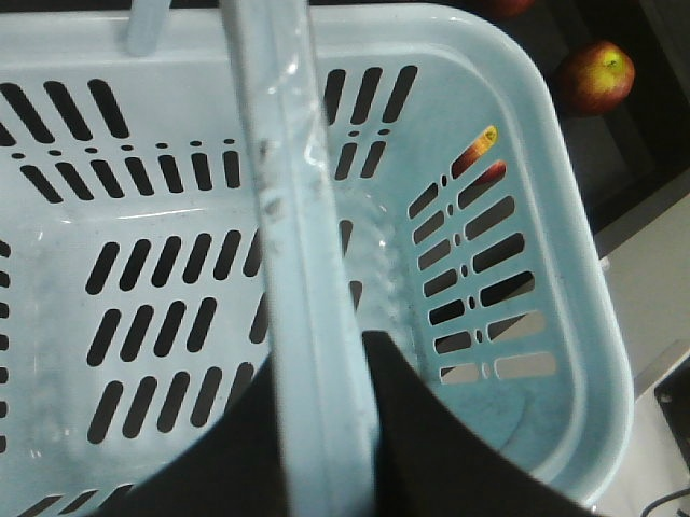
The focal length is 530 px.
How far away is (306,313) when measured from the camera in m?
0.076

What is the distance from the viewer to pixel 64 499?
0.266 meters

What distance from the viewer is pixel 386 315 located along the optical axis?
0.325 meters

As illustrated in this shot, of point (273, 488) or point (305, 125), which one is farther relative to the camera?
point (305, 125)

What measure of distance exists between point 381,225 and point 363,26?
0.149 metres

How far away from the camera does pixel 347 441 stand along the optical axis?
81 mm

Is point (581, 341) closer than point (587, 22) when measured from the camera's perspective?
Yes

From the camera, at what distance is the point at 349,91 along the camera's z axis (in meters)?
0.247

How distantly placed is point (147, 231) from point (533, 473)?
239 millimetres

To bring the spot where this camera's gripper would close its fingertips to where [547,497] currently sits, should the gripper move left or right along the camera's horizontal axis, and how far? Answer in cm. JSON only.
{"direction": "right", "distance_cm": 2.4}

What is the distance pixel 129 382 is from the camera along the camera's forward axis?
295 mm

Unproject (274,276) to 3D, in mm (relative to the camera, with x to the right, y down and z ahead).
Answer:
(-8, 6, 76)

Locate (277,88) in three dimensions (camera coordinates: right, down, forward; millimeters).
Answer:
(-8, -22, 81)

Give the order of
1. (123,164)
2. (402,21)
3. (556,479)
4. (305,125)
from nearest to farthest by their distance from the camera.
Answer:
1. (305,125)
2. (556,479)
3. (402,21)
4. (123,164)

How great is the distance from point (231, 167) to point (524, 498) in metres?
0.257

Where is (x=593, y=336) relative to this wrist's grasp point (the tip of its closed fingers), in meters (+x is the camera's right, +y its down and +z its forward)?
(0.099, 0.008, 0.084)

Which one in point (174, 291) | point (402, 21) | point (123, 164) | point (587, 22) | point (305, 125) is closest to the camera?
point (305, 125)

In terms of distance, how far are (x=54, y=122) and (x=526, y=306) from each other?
8.61 inches

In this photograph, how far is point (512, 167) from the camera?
23.7cm

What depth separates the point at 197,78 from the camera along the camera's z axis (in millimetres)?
219

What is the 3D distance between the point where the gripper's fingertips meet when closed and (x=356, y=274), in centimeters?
21.0

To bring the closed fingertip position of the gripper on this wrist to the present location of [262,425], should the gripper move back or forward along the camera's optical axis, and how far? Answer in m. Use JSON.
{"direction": "back", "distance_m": 0.040}

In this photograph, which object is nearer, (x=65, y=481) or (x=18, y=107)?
(x=18, y=107)

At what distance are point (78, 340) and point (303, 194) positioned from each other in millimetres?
263

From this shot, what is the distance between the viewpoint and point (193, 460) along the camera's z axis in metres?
0.069

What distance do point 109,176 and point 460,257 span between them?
190 mm

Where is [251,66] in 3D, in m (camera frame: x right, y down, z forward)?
(-0.013, -0.027, 0.085)
